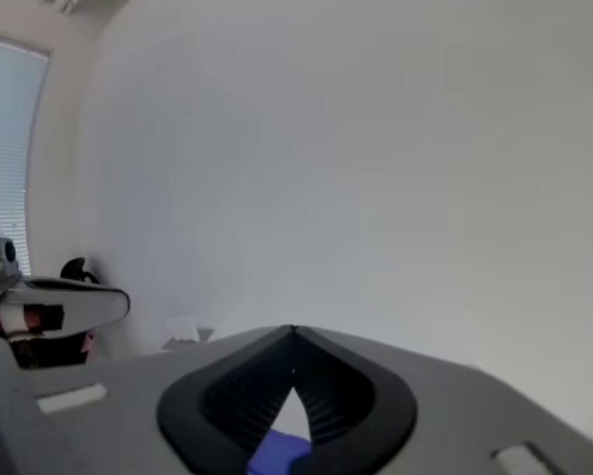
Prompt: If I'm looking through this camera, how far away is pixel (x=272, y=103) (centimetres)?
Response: About 43.3 cm from the camera.

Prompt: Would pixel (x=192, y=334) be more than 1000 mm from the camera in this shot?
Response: No.

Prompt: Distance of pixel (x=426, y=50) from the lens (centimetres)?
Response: I'd estimate 30.8 cm.

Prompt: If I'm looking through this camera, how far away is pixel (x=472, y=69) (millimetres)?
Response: I'd say 283 mm.

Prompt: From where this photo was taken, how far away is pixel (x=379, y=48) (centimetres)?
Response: Approximately 33.9 cm.

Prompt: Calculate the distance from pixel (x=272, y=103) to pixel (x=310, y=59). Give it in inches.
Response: Approximately 5.3 in.

